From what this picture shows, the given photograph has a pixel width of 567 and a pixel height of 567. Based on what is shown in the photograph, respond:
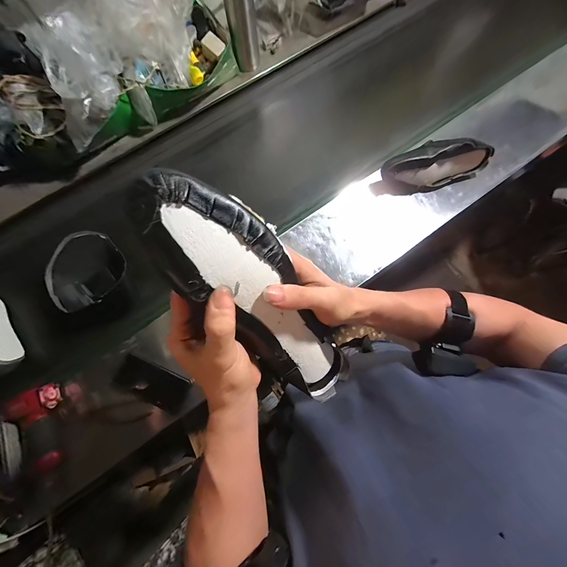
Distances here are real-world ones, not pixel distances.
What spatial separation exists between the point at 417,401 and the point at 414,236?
549mm

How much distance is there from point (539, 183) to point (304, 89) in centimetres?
103.6

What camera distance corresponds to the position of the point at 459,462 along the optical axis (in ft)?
0.65

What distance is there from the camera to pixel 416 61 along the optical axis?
1079 mm

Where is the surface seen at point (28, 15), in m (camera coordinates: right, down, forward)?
(-0.564, -0.593, 0.570)

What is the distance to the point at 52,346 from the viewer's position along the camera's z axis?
0.69m

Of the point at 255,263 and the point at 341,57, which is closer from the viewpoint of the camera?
the point at 255,263

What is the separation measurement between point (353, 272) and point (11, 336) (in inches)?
35.14

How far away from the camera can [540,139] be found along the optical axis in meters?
0.70

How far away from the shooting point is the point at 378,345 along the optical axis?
528 mm

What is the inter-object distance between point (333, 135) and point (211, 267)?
1430 millimetres

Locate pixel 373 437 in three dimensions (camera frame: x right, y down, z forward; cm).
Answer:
(9.2, 15.7, 26.3)

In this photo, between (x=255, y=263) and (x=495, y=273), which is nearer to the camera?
(x=255, y=263)

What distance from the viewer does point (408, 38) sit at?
100.7 cm

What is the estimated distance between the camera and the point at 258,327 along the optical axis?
239 mm

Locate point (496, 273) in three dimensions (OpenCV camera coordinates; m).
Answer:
(1.016, -0.046, 1.228)

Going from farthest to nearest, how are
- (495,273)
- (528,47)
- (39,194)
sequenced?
(495,273)
(528,47)
(39,194)

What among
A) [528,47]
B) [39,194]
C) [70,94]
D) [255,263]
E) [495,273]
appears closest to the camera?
[255,263]

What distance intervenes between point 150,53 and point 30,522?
1099mm

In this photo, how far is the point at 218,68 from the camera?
0.70 metres

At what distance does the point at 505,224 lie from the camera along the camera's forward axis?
3.604 ft

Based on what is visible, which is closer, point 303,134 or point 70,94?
point 70,94

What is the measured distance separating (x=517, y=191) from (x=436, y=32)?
680 mm
